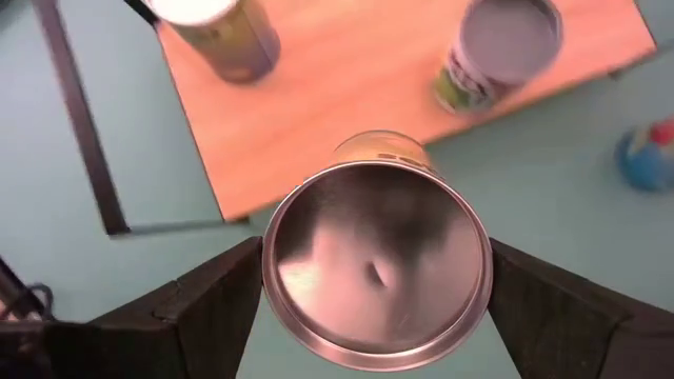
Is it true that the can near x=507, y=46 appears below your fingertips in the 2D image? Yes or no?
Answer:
No
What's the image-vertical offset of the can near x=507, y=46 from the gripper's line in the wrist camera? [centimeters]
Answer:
up 6.9
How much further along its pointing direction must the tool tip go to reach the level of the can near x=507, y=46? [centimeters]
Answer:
13.9
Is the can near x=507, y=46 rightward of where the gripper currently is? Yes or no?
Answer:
Yes
